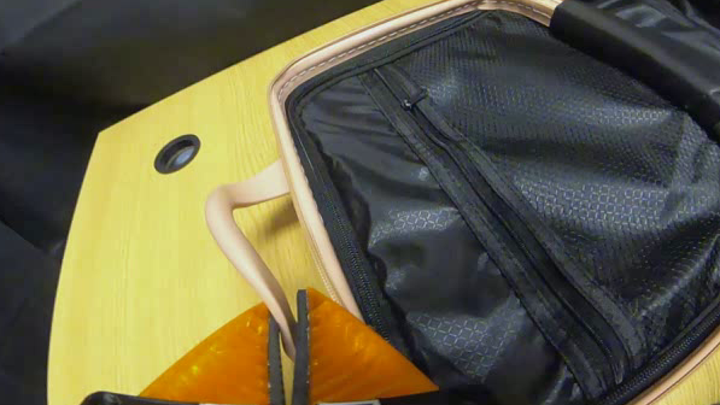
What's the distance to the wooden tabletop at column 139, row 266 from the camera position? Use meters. approximately 0.238m
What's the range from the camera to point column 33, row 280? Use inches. approximately 14.3in
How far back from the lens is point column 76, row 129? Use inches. approximately 14.8in
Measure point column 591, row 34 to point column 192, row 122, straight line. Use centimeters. approximately 36.0cm
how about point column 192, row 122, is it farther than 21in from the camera no
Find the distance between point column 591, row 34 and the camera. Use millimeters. approximately 202mm
